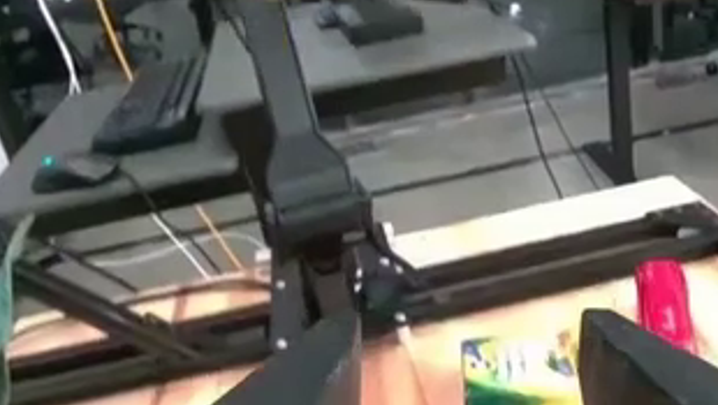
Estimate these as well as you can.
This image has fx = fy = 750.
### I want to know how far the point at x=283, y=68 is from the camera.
Roughly 0.637 m from the viewpoint.

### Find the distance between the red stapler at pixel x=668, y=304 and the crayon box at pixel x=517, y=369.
Roughly 0.133 m in a straight line.

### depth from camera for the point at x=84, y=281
The depth is 0.669 m.

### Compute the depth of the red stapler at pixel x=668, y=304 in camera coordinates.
That's 0.574 m.

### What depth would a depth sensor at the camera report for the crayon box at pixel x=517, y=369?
The camera is 0.557 m from the crayon box at pixel x=517, y=369.

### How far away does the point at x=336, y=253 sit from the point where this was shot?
Its depth is about 0.662 m.

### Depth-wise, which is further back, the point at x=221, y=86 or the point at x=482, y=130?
I'd go with the point at x=482, y=130.

